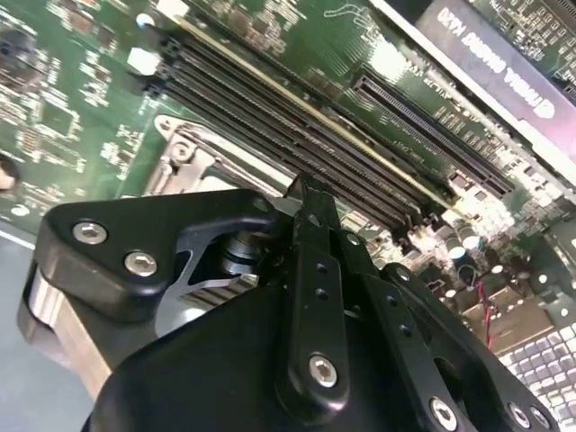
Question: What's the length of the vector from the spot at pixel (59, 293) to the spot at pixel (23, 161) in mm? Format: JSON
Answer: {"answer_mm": 158}

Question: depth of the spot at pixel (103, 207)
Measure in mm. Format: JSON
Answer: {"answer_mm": 78}

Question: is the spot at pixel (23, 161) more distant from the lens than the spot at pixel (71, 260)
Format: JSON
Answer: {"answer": true}

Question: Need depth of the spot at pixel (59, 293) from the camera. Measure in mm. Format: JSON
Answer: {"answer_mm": 68}

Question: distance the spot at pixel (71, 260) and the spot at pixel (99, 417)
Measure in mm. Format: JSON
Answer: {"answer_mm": 28}

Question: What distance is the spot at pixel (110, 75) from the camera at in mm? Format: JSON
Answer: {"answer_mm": 154}

